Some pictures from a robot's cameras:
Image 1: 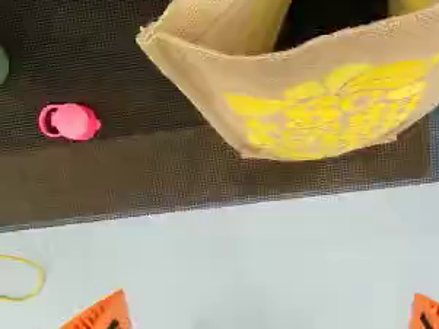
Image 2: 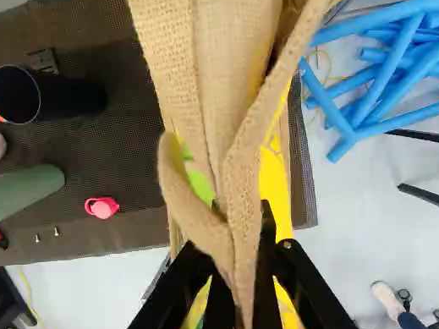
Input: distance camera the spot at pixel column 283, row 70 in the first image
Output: Roughly 196mm.
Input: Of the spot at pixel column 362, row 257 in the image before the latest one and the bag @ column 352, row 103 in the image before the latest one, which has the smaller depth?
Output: The bag @ column 352, row 103 in the image before the latest one.
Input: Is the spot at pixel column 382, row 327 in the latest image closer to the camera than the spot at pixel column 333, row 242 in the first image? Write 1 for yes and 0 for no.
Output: 0
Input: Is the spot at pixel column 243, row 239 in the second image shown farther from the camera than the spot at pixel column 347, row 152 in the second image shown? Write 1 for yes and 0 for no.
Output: 0
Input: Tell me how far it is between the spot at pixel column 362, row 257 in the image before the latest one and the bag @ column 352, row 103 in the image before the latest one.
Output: Roughly 985mm.
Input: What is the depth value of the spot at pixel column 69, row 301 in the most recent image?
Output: Roughly 1576mm.
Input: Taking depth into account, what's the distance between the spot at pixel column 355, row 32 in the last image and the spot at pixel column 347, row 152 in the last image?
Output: Roughly 582mm.
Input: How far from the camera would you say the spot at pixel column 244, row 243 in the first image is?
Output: Roughly 1156mm.
